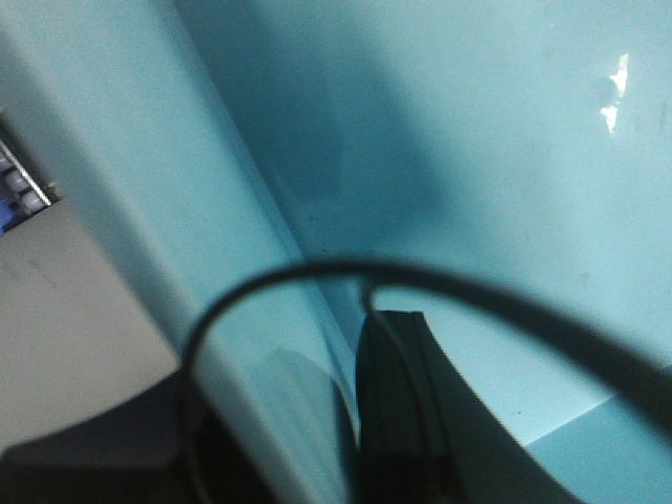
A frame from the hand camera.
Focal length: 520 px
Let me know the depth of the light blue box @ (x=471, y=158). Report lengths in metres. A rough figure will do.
0.16 metres.
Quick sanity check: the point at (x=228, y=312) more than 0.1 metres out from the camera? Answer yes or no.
No.
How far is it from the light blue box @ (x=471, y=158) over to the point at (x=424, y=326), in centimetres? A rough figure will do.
7 centimetres.
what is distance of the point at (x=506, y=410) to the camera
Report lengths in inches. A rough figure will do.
7 inches.
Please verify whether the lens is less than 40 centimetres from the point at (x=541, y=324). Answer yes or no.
Yes.
